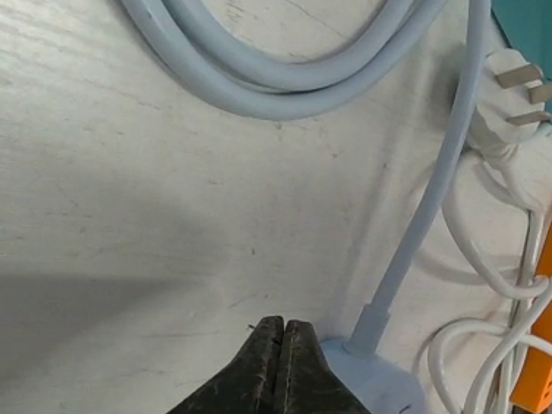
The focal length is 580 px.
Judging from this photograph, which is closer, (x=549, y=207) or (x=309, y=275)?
(x=309, y=275)

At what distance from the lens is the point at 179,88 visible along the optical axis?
142mm

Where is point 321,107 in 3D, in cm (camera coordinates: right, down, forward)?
(1.3, -2.9, 17.2)

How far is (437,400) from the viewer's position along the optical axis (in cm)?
31.7

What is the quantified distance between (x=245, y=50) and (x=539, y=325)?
12.14 inches

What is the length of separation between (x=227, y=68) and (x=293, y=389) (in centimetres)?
8.6

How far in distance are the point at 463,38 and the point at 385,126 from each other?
0.179ft

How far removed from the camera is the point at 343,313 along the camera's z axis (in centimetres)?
22.1

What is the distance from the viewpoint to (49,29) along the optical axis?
0.384ft

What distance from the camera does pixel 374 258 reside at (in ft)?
0.740

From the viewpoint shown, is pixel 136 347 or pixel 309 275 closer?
pixel 136 347

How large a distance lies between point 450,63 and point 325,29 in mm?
75

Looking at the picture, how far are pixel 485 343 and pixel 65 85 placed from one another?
306mm

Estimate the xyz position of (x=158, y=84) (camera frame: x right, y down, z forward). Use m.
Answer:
(-0.027, -0.028, 0.138)

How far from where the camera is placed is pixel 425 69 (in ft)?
0.698

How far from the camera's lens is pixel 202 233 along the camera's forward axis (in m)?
0.159

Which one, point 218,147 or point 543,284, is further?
point 543,284

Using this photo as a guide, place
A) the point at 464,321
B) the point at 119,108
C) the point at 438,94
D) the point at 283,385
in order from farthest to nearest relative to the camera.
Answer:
1. the point at 464,321
2. the point at 438,94
3. the point at 119,108
4. the point at 283,385

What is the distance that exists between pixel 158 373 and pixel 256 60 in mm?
89

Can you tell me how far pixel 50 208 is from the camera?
126 mm

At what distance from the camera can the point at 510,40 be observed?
0.804ft

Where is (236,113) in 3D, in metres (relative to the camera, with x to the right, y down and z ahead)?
(-0.010, -0.024, 0.155)

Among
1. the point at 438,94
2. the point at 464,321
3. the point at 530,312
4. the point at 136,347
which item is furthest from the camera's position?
the point at 530,312
